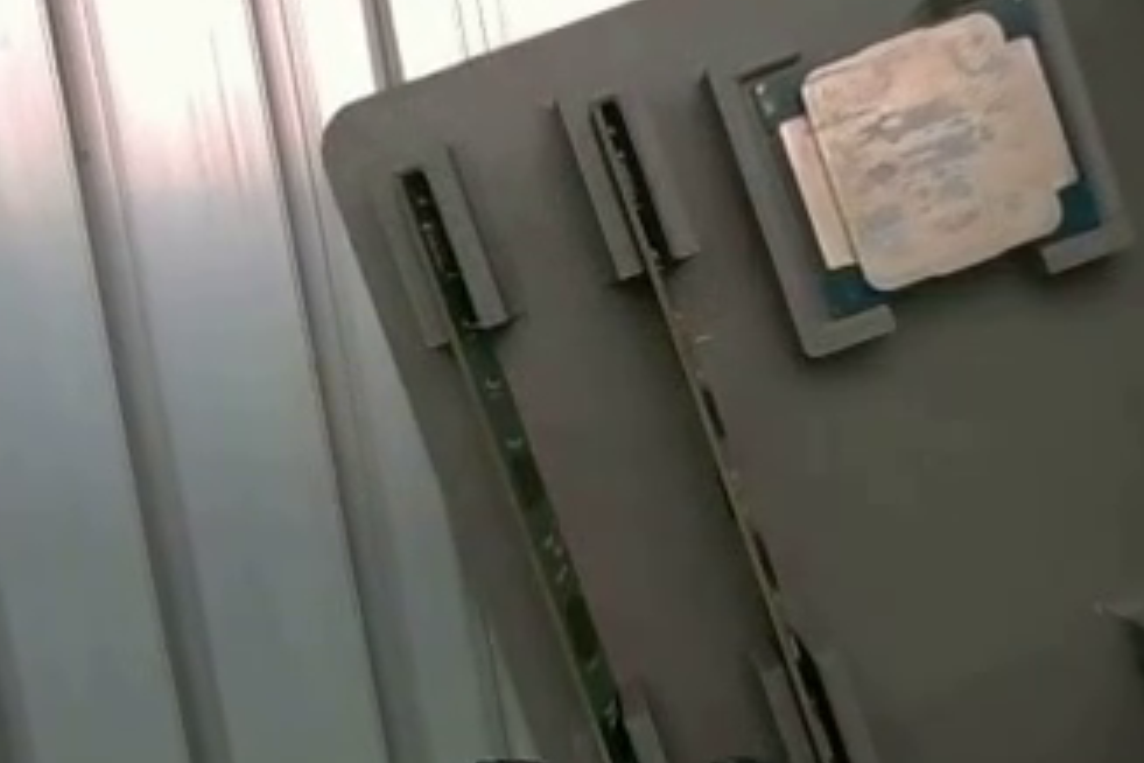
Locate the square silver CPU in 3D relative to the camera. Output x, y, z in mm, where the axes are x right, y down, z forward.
(71, -42, 251)

